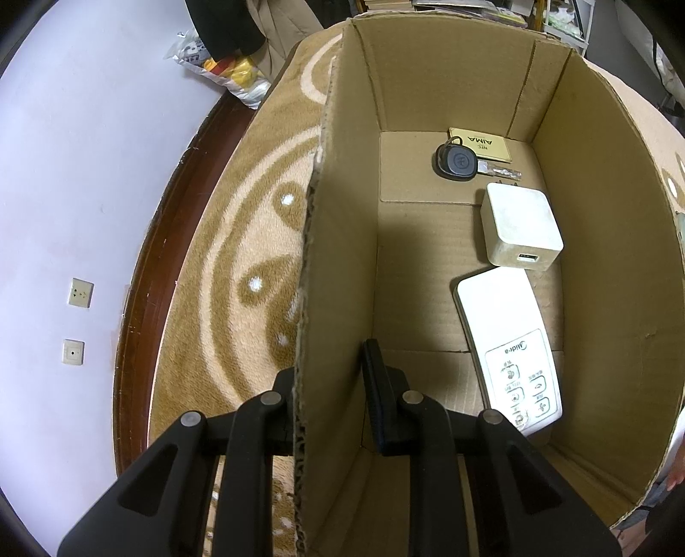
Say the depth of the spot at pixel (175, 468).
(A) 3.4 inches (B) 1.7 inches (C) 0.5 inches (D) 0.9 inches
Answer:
B
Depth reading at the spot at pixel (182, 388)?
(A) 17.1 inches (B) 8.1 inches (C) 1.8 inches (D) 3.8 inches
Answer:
B
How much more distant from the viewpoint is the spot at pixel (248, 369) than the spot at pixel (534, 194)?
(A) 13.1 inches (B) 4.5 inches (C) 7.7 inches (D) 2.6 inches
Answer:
D
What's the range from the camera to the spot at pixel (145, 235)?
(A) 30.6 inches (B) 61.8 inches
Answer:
A
